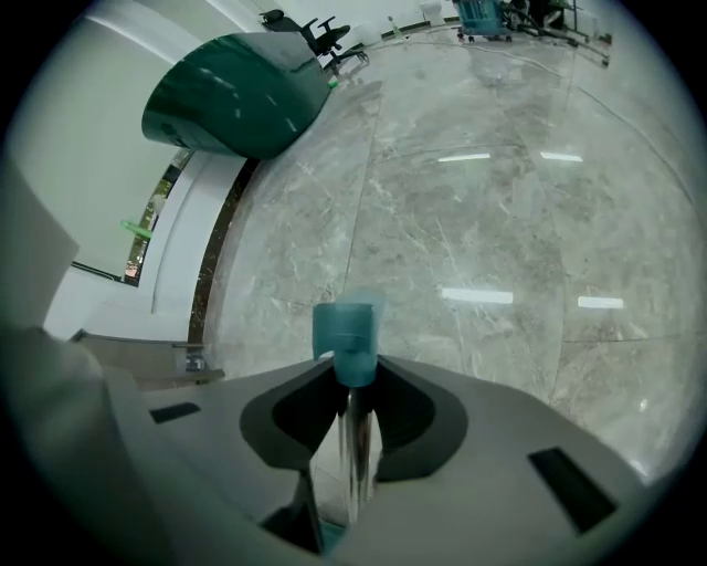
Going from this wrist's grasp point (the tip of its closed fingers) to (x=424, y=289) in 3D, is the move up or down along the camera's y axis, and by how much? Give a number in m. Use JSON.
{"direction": "up", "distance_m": 0.033}

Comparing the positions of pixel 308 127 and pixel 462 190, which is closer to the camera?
pixel 462 190

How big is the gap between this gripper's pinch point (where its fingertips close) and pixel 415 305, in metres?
0.20

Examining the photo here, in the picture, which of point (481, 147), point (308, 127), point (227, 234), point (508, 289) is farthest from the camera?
point (227, 234)

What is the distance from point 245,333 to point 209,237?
760mm

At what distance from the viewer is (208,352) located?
28.35 inches

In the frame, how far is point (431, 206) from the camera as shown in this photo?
30.4 cm

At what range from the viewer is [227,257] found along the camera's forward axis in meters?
0.81

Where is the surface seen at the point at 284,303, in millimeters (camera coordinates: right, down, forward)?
(-202, 73, 446)

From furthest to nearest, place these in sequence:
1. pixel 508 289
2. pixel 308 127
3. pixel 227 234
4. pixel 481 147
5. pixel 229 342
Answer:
1. pixel 227 234
2. pixel 308 127
3. pixel 229 342
4. pixel 481 147
5. pixel 508 289

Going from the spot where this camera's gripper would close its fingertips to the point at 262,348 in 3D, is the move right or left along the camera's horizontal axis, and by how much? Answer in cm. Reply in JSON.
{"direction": "left", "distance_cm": 28.3}

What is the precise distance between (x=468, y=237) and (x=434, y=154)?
23.6 centimetres

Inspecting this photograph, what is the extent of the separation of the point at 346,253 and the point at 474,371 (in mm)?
335

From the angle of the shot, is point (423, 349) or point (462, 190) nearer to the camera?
point (423, 349)

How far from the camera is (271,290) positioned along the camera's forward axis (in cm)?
49.4

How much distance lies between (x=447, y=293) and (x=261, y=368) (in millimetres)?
548

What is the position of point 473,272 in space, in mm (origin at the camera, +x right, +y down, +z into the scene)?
(193, -8, 242)

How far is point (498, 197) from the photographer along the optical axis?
0.24 meters

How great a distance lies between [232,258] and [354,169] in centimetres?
74.2

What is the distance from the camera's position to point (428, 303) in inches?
10.56

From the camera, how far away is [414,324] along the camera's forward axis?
0.887 feet

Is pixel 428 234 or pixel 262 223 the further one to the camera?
pixel 262 223

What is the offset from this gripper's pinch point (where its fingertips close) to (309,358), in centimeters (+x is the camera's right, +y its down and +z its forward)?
(-10.0, 13.5, 25.1)

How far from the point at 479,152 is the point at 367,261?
0.37 meters

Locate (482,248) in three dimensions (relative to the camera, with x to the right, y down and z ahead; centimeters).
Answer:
(21.4, -5.0, 24.2)

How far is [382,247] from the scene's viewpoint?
13.23 inches

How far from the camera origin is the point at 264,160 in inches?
37.89
